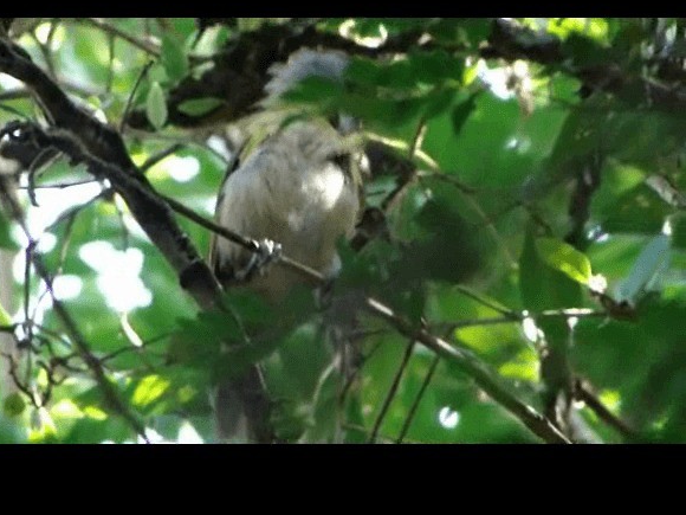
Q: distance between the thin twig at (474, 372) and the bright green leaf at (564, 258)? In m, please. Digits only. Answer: 0.063
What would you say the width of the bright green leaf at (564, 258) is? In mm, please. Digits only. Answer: 11
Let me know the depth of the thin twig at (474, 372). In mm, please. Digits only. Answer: 814
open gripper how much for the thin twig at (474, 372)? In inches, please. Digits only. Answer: 0.3
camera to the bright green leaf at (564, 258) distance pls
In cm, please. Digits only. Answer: 81.0
